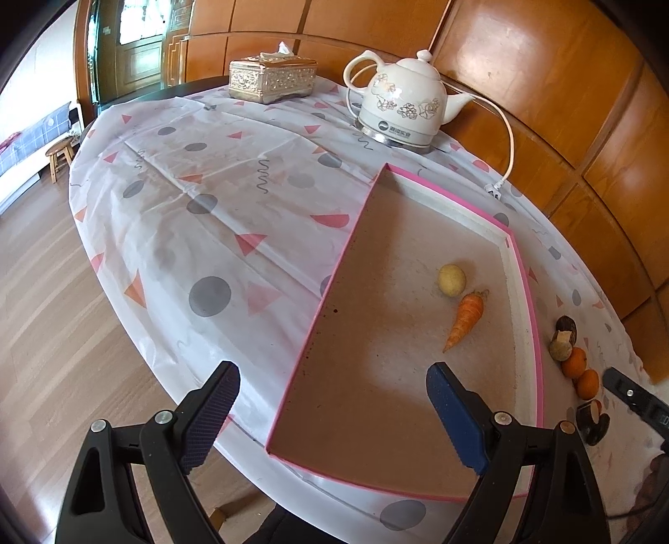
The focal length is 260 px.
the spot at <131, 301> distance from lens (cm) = 16
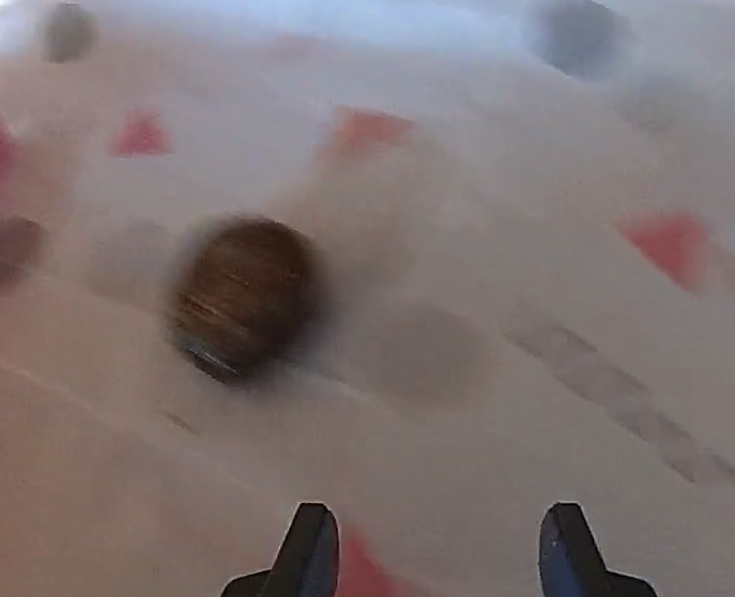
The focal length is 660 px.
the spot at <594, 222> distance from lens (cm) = 18
